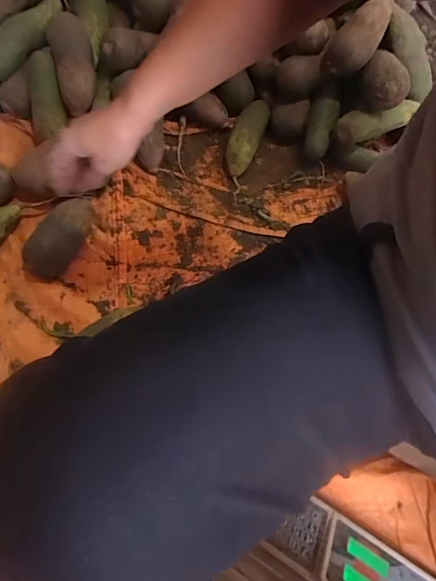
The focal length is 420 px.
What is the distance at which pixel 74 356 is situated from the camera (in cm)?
23.9

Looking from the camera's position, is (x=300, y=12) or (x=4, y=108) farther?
(x=4, y=108)

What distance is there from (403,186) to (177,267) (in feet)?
1.478

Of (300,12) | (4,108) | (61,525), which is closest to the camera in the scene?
(61,525)

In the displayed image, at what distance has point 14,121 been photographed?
74.2 cm

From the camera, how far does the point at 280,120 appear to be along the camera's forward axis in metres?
0.739

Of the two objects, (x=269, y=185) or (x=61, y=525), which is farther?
(x=269, y=185)

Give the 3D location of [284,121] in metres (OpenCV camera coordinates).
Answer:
(0.120, -0.308, 0.737)

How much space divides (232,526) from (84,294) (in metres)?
0.508

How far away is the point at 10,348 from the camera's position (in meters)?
0.635

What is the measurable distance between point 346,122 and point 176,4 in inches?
13.49

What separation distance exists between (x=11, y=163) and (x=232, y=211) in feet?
1.322

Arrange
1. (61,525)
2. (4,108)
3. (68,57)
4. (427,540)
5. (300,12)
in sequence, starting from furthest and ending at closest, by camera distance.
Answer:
1. (4,108)
2. (68,57)
3. (427,540)
4. (300,12)
5. (61,525)

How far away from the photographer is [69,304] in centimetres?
65.9

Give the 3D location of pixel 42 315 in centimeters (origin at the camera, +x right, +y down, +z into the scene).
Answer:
(-27.3, 3.7, 65.4)

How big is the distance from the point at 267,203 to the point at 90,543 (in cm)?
62.5

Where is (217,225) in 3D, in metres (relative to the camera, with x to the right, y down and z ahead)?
(0.000, -0.115, 0.714)

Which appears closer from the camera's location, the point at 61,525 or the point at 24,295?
the point at 61,525

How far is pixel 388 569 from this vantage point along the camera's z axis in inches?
21.26

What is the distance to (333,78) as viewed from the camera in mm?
682

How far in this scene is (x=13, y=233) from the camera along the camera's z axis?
693 millimetres

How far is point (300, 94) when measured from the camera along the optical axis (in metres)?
0.724

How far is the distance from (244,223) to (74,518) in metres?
0.586
